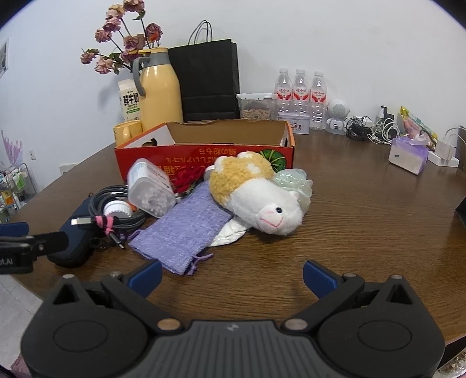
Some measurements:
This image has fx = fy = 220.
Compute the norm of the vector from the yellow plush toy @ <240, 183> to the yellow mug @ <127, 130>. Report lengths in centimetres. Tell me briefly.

The distance of the yellow plush toy @ <240, 183> from the yellow mug @ <127, 130> is about 49.8 centimetres.

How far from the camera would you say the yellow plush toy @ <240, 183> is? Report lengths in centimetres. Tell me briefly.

Measured from the camera, the yellow plush toy @ <240, 183> is 23.2 centimetres away.

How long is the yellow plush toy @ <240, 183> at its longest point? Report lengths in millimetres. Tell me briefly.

The span of the yellow plush toy @ <240, 183> along its longest direction is 117 millimetres.

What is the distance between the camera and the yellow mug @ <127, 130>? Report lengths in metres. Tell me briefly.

The yellow mug @ <127, 130> is at a depth of 0.553 metres.

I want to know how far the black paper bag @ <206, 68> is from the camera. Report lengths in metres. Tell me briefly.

In this image, the depth of the black paper bag @ <206, 68> is roughly 0.609 metres.

